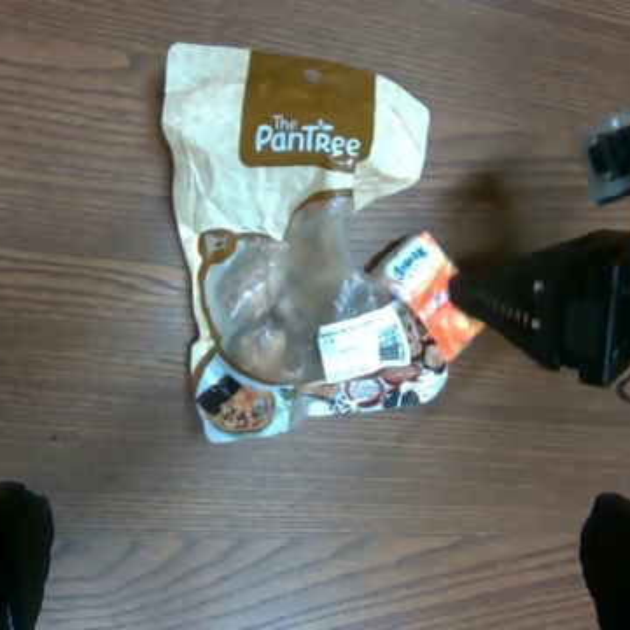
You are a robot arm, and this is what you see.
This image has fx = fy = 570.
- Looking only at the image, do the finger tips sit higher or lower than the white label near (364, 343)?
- lower
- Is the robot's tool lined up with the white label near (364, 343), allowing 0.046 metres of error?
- no
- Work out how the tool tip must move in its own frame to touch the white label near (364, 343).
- 0.030 metres right, 0.076 metres down, 0.199 metres forward
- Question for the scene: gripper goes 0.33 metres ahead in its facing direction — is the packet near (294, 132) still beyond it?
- no
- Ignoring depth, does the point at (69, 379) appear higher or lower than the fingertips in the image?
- higher
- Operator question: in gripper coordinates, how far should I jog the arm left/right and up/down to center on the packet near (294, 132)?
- 0.008 metres left, 0.029 metres up
